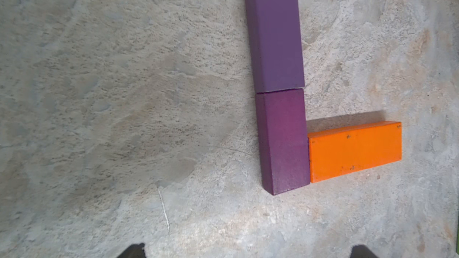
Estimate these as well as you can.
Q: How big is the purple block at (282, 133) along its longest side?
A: 5.6 centimetres.
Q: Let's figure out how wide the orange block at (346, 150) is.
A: 3.0 centimetres.
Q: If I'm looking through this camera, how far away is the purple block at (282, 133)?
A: 14.8 centimetres.
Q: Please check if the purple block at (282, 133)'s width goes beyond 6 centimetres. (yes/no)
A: No.
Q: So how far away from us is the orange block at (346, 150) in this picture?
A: 16.8 centimetres.
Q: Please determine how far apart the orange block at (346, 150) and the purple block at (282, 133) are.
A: 5.2 centimetres.
